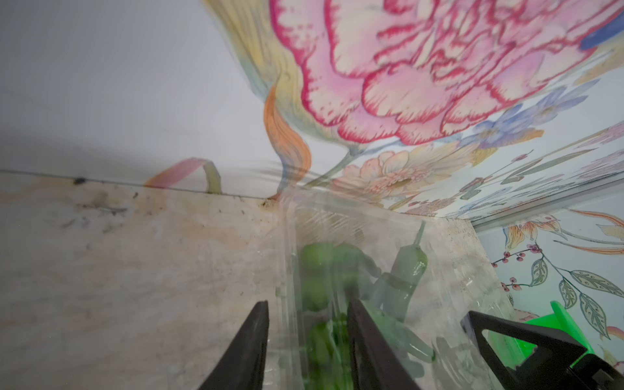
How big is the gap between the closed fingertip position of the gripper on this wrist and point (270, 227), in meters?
0.083

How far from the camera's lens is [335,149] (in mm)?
135

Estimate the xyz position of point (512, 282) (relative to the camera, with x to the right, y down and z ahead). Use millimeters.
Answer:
(585, 250, 628)

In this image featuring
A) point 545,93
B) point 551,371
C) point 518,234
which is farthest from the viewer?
point 518,234

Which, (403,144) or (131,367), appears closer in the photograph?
(131,367)

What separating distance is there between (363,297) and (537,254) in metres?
0.723

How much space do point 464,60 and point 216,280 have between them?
6.45 inches

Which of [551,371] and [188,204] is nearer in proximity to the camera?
[188,204]

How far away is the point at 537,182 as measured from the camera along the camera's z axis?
0.381 meters

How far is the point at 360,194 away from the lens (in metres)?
0.221

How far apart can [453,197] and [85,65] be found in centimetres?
38.8

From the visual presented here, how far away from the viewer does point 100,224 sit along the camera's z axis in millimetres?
104

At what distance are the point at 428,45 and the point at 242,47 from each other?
0.231 ft

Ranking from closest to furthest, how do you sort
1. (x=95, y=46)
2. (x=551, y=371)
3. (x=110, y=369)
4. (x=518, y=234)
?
(x=95, y=46), (x=110, y=369), (x=551, y=371), (x=518, y=234)

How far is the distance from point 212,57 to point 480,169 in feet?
0.903

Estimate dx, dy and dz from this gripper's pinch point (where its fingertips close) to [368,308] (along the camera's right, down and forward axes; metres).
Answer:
(0.049, 0.042, 0.086)

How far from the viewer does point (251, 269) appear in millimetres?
145

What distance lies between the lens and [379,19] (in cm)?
7.2

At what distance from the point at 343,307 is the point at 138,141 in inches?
6.01

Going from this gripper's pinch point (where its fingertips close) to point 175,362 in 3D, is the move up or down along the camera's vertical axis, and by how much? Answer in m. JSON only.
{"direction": "down", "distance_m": 0.025}

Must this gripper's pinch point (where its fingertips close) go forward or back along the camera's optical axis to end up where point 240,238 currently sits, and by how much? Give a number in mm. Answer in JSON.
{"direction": "forward", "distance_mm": 54}

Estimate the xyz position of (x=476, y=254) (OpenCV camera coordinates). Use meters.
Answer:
(0.414, 0.149, 0.541)

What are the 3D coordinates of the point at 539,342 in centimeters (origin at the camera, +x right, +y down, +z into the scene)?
(17.4, 10.8, 16.5)

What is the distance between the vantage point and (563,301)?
0.558 meters

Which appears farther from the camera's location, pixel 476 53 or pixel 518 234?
pixel 518 234

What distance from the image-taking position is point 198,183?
0.134m

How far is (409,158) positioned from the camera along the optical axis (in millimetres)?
171
